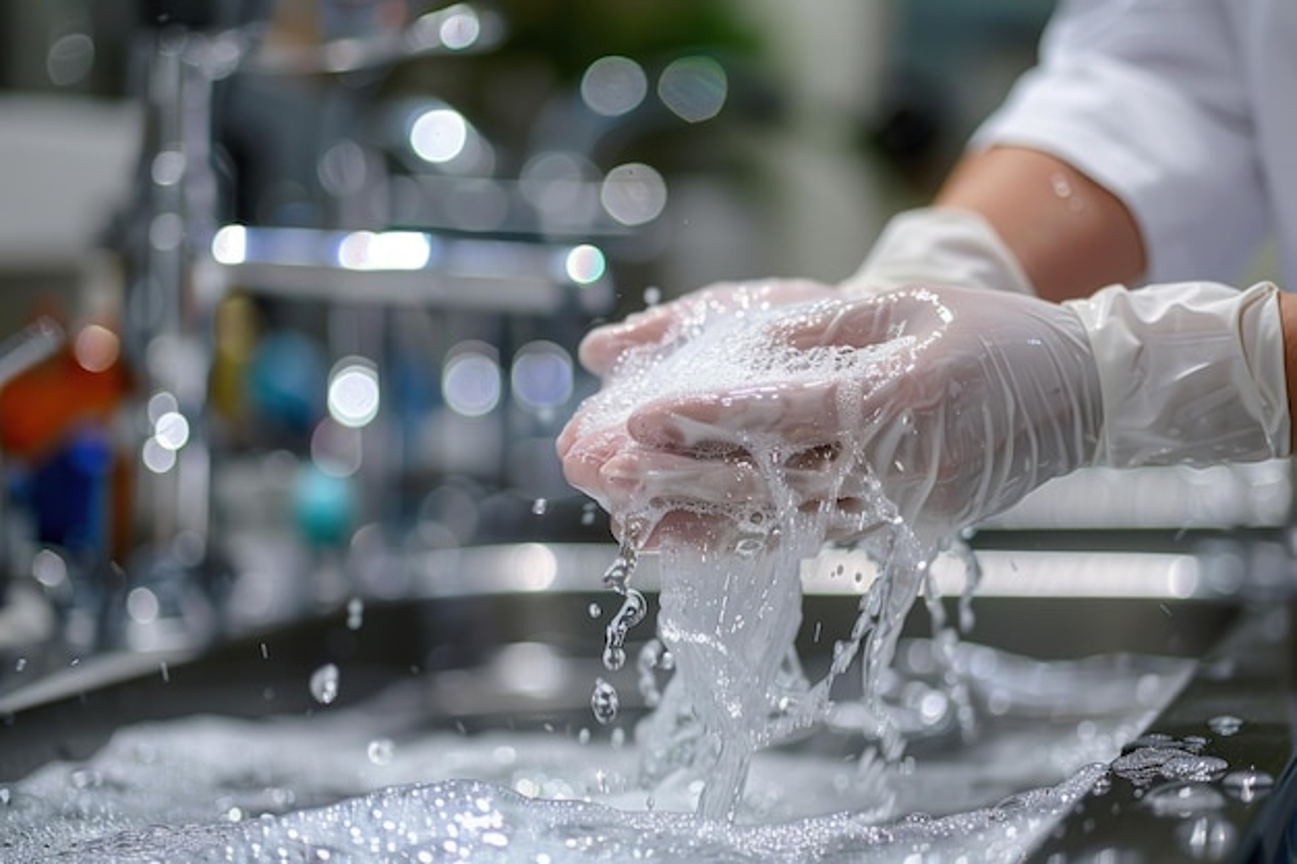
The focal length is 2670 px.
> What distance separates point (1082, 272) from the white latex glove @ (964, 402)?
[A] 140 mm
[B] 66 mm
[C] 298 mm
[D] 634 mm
C
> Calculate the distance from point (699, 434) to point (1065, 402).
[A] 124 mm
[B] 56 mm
A
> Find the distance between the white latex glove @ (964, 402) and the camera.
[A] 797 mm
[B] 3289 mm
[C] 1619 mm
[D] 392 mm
A
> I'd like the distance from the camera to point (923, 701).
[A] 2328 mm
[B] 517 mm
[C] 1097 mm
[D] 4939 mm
C
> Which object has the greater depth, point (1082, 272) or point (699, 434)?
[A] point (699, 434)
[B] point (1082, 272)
B
